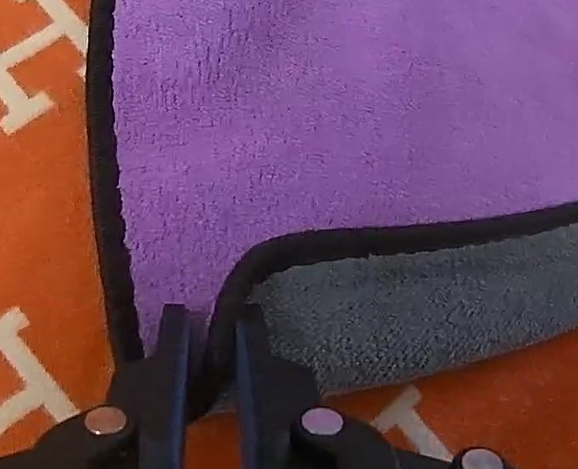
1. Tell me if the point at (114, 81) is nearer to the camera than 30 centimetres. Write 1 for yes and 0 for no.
1
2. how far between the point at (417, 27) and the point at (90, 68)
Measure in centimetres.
~10.9 centimetres
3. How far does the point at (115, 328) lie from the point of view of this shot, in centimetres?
~12.5 centimetres
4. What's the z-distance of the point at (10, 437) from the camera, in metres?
~0.118 metres
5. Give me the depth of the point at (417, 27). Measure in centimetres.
~16.5 centimetres
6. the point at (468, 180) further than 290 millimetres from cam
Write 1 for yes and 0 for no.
0
